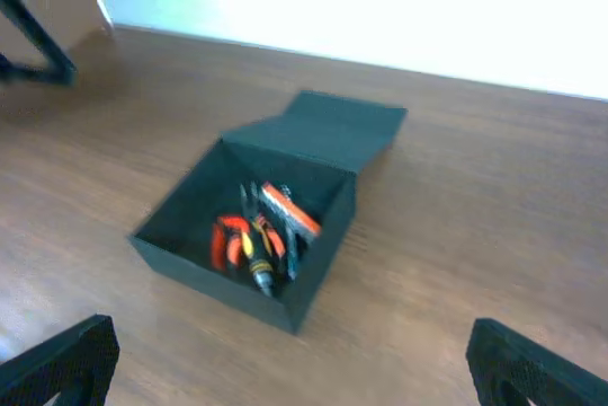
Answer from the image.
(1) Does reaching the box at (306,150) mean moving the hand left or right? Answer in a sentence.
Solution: To center on the box at (306,150), the arm must translate right.
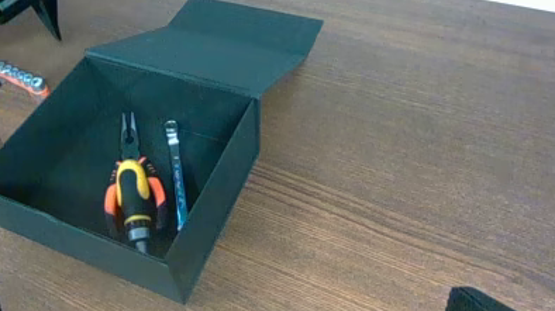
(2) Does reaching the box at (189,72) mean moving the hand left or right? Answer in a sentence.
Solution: To center on the box at (189,72), the arm must translate left.
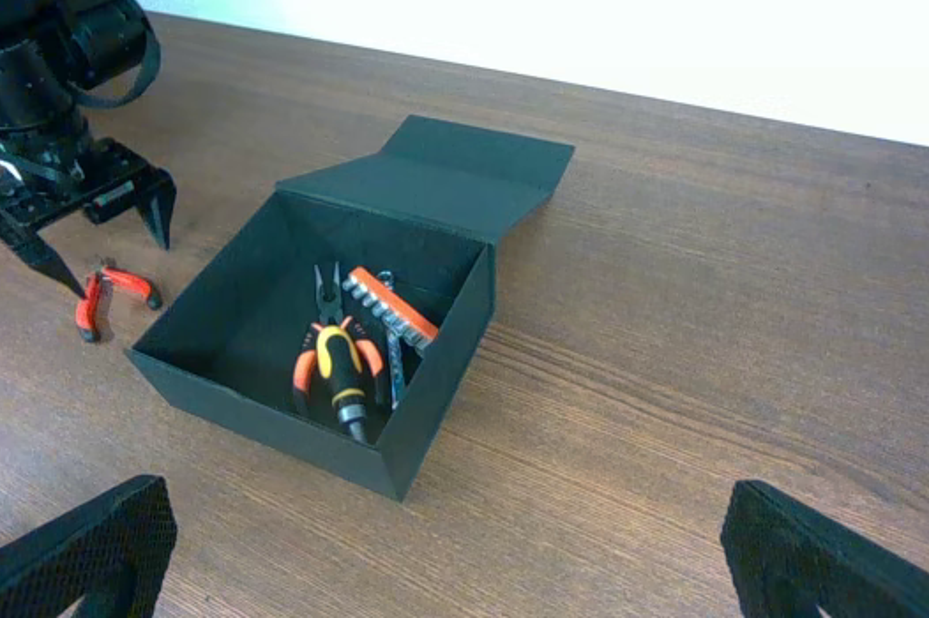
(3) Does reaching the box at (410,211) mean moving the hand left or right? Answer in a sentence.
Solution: To center on the box at (410,211), the arm must translate left.
